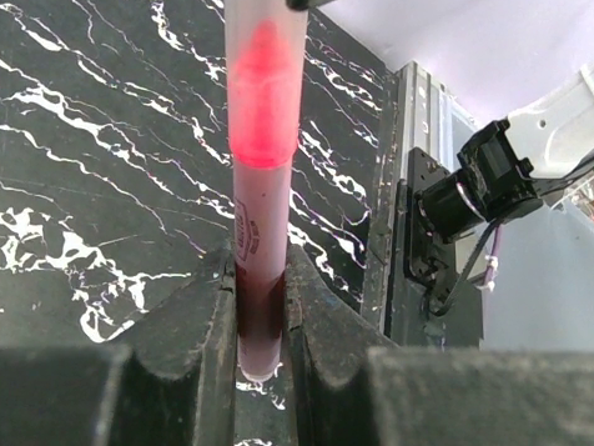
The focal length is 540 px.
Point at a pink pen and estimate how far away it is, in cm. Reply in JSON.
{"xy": [265, 25], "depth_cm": 8.3}
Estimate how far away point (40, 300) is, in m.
0.318
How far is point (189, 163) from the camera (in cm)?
44.4
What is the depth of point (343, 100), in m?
0.644
